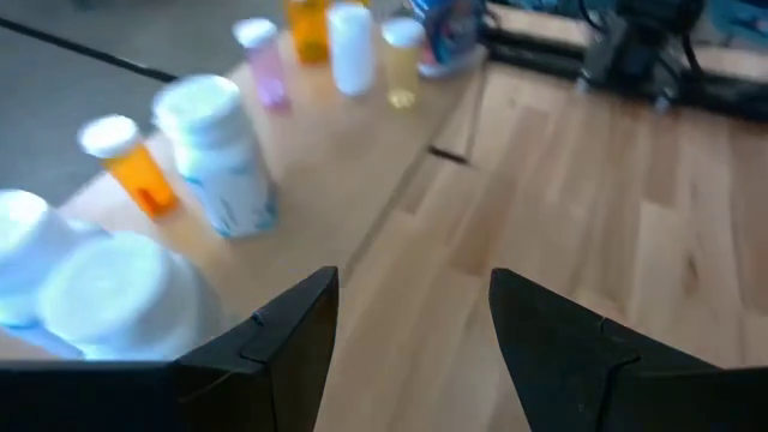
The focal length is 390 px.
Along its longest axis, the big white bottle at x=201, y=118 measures 88 mm.
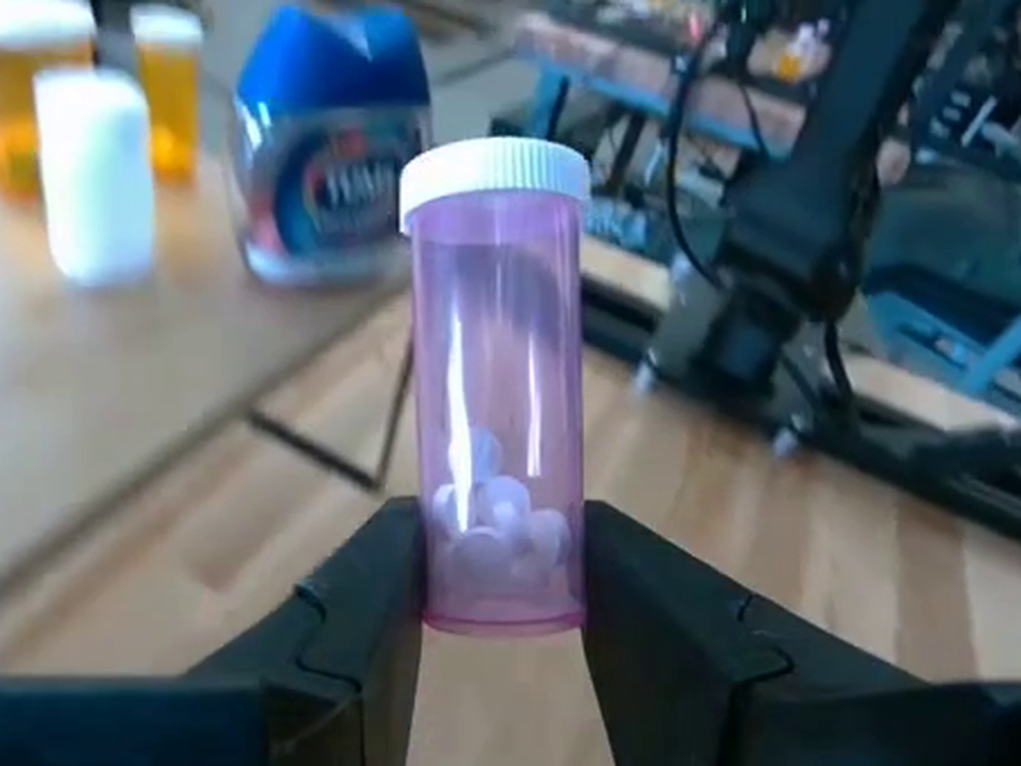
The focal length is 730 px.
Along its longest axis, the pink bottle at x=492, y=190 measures 69 mm.
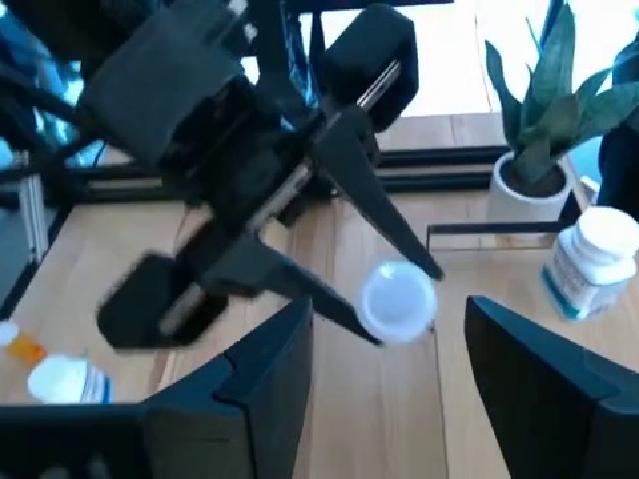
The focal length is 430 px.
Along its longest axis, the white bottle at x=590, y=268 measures 86 mm.
